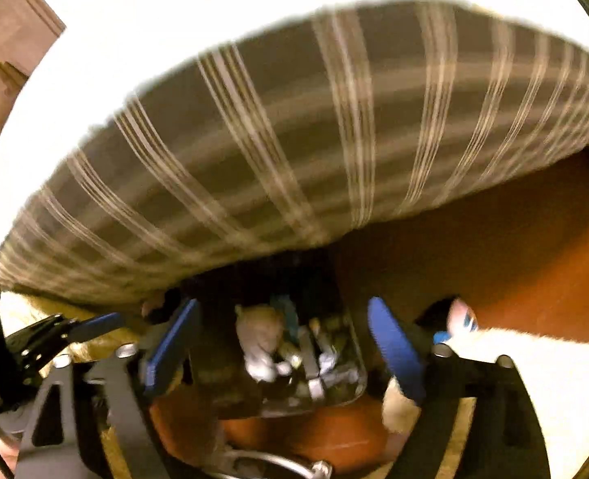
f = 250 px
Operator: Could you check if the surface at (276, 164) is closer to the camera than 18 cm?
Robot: Yes.
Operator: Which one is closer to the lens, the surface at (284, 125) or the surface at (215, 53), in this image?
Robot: The surface at (215, 53) is closer.
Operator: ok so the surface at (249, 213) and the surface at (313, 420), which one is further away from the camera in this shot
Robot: I think the surface at (313, 420).
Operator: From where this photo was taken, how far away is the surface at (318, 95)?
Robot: It's 7.8 cm away.
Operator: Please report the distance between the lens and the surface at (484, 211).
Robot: It's about 39.7 cm away.
